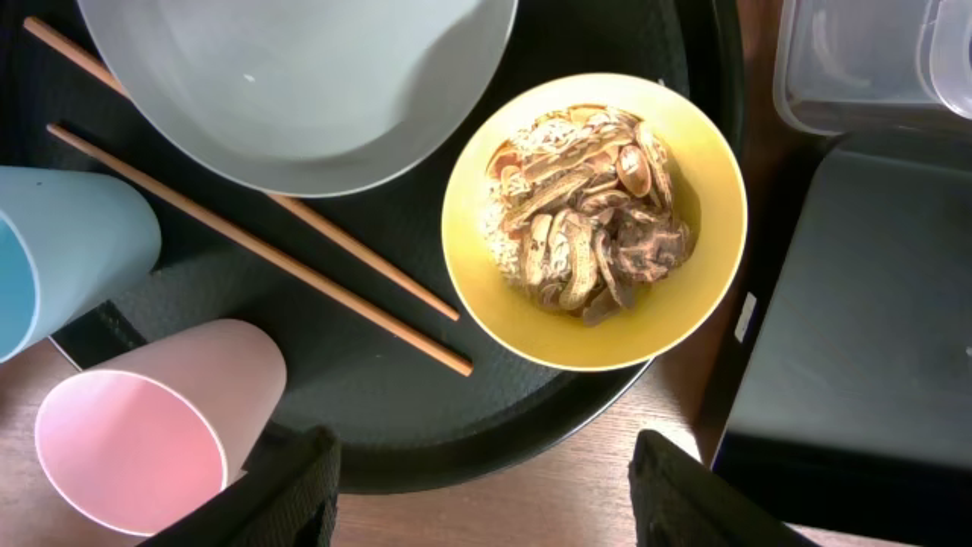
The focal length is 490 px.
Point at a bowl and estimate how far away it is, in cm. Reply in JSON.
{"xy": [541, 335], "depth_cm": 22.7}
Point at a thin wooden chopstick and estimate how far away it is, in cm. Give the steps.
Pixel: (179, 202)
Edges: (50, 125), (471, 371)
Size in pixels = sqrt((471 - 50)^2 + (371 - 125)^2) = 488 px
Real size ≈ 24.3 cm
Distance from the camera = focal length * real size / size in pixels = 490 * 24.3 / 488 = 24.4 cm
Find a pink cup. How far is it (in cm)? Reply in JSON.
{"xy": [149, 423], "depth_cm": 21.9}
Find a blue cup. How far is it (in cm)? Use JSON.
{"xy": [79, 225], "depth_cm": 19.9}
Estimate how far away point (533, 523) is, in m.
0.299
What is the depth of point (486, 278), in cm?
22.6
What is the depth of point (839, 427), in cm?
26.7
